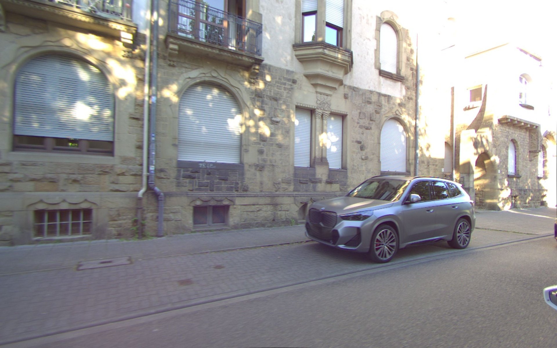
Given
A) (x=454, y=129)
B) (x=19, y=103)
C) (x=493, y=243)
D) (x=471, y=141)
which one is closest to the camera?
(x=19, y=103)

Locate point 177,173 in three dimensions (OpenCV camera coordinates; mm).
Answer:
(-2612, -62, 7254)

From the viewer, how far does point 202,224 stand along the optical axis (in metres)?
7.70

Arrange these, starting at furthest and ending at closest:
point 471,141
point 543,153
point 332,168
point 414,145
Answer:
1. point 543,153
2. point 471,141
3. point 414,145
4. point 332,168

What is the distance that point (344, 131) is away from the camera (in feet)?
33.5

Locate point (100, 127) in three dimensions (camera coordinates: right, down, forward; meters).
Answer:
(-4.16, -1.08, 6.58)

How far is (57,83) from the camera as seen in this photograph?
623cm

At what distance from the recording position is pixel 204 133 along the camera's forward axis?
7.81 m

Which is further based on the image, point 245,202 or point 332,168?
point 332,168

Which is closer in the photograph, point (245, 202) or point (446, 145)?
point (245, 202)

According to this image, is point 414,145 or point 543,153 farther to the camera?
point 543,153

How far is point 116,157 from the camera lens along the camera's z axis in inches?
259

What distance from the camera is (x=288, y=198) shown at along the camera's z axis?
885cm

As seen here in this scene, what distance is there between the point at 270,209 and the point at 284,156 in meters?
1.65

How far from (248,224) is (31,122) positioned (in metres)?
5.38

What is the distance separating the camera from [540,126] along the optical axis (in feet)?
58.8

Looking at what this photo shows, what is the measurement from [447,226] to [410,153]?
243 inches

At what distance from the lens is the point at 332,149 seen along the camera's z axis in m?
10.2

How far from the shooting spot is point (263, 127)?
27.8 feet

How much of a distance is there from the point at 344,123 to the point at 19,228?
9.19 meters

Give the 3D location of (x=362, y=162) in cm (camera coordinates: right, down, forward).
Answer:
(303, -48, 1059)

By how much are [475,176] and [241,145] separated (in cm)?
1496

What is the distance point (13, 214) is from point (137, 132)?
279cm
